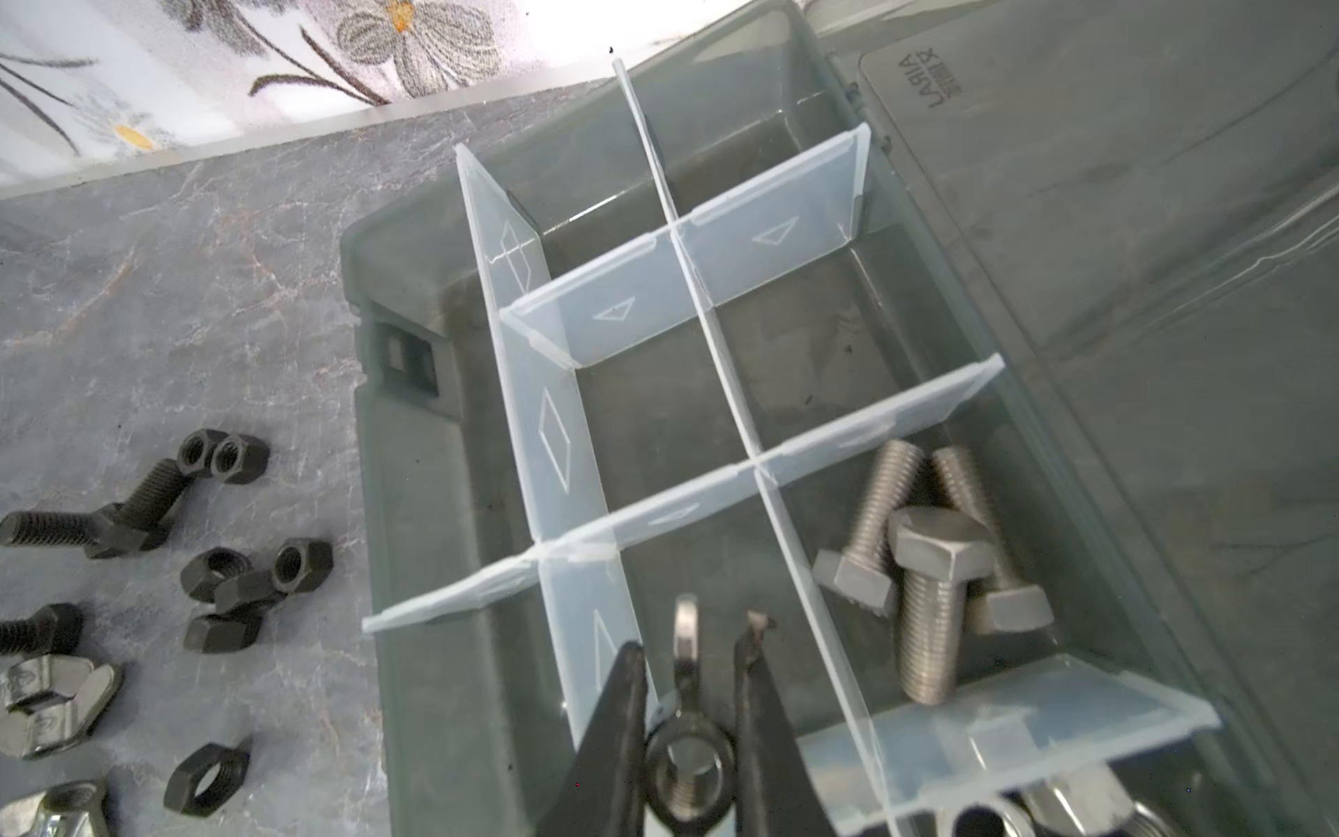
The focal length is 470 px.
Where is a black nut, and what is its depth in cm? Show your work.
Position in the image: (192, 800)
Opposite edges: (185, 758), (226, 800)
Span in the image = sqrt((226 - 185)^2 + (800 - 758)^2) = 59 px
Physical span: about 2.3 cm
Depth = focal length * physical span / span in the image = 470 * 2.3 / 59 = 18.3 cm
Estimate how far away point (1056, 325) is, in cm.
16.3
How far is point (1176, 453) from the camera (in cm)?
14.6
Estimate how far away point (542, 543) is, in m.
0.129
